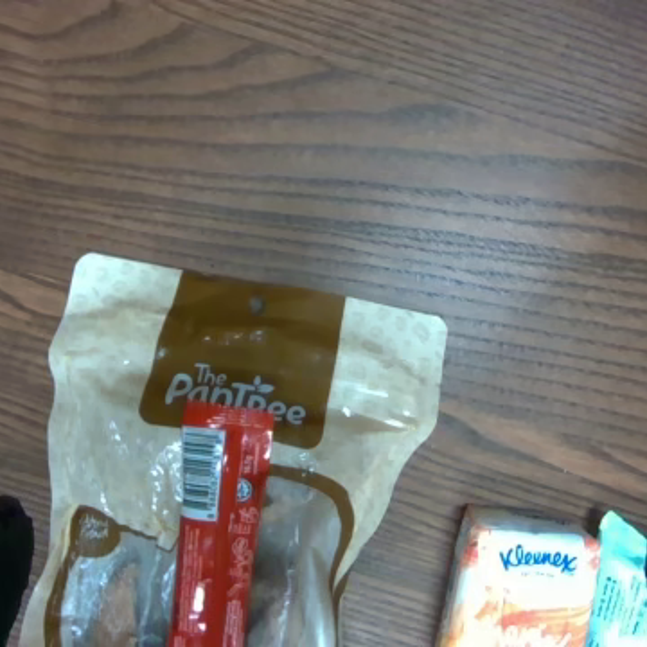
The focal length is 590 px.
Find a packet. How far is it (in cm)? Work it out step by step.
Location: (523, 574)
Edges: (451, 573), (591, 599)
Size in the image = sqrt((591 - 451)**2 + (599 - 573)**2) = 142 px
Real size ~ 5.4 cm
Depth = focal length * real size / size in the image = 590 * 5.4 / 142 = 22.4 cm
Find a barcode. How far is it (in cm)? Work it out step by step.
Location: (200, 439)
Edges: (203, 428), (203, 520)
Size in the image = 520 - 428 = 92 px
Real size ~ 3.3 cm
Depth = focal length * real size / size in the image = 590 * 3.3 / 92 = 21.2 cm
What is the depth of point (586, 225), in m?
0.248
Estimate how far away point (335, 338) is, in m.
0.233
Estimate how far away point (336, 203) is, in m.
0.245
